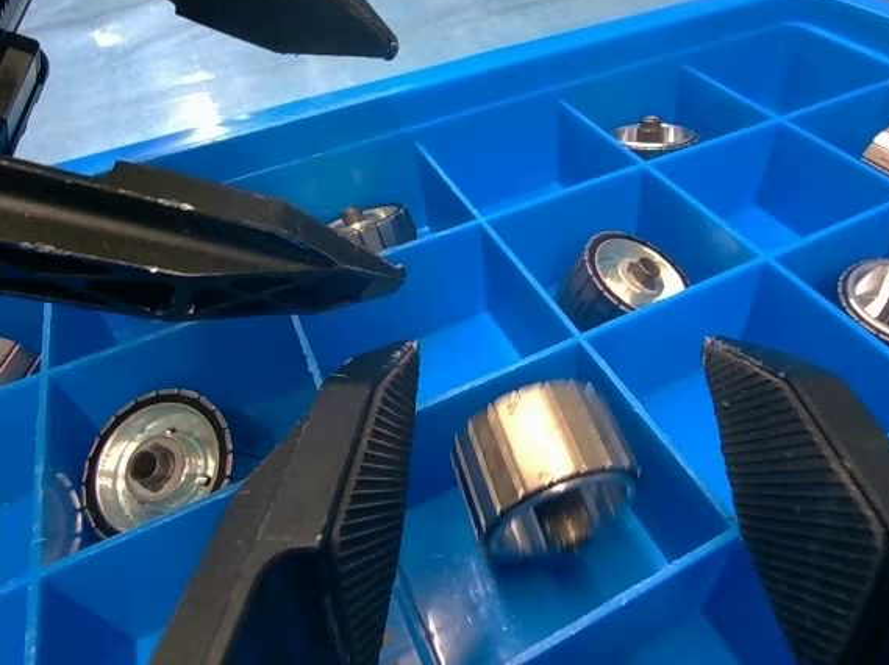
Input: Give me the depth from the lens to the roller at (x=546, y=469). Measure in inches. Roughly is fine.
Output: About 5 in.
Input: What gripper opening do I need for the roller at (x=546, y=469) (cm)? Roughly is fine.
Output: About 4 cm.
